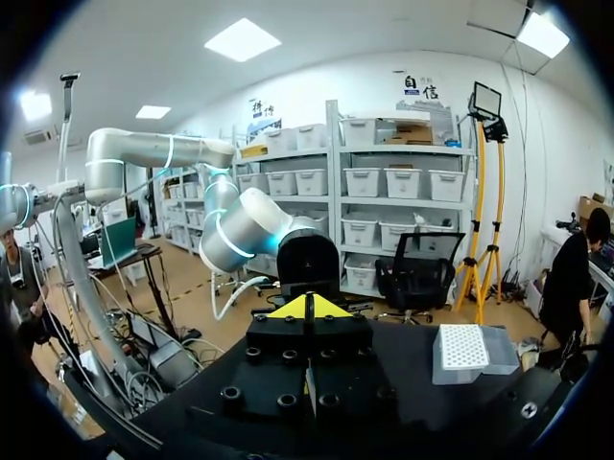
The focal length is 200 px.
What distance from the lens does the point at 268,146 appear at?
186.7 cm

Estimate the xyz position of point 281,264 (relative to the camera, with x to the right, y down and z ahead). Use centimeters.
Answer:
(-3.1, 4.3, 21.3)

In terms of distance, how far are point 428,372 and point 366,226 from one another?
4.466 ft

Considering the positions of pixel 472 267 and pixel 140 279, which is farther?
pixel 140 279

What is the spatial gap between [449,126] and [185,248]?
14.110 ft

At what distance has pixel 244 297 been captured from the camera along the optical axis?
6.168ft

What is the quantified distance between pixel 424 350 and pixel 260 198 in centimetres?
47.8

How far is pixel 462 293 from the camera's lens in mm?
1261

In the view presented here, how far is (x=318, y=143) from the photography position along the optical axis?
66.44 inches

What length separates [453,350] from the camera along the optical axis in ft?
0.83

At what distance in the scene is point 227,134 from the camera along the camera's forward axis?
220.3 centimetres

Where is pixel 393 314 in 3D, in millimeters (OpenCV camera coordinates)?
(698, 763, 1485)

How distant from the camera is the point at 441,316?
1.34 meters

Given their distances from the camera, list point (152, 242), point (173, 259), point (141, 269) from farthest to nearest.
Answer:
point (152, 242) > point (173, 259) > point (141, 269)

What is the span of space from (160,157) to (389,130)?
6.027 feet

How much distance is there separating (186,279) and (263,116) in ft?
7.82

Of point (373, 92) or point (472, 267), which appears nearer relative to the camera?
point (472, 267)

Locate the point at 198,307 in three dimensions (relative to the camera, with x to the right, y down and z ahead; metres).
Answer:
(-1.113, 0.817, 1.654)

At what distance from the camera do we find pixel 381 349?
374 mm

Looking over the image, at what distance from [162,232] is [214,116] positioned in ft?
10.73

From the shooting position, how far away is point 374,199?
152.0cm

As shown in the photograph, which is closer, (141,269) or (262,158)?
(262,158)

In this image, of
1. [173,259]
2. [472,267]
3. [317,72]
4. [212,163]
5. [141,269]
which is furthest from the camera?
[173,259]
